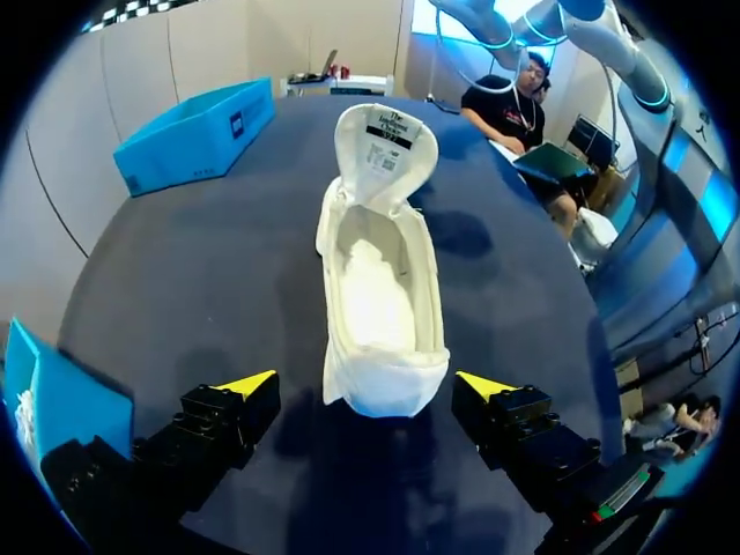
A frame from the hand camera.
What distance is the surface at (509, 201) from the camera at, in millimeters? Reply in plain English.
The surface at (509, 201) sits 386 millimeters from the camera.
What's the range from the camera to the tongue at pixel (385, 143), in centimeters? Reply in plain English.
Relative to the camera, the tongue at pixel (385, 143) sits at a depth of 15.3 centimeters.
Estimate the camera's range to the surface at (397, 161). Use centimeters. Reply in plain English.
Measured from the camera, the surface at (397, 161) is 15.9 centimeters away.
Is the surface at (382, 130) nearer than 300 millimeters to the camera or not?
Yes
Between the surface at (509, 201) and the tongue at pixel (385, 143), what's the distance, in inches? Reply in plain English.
In the real scene, the surface at (509, 201) and the tongue at pixel (385, 143) are separated by 13.7 inches, point to point.
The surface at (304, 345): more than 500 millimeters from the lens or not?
No
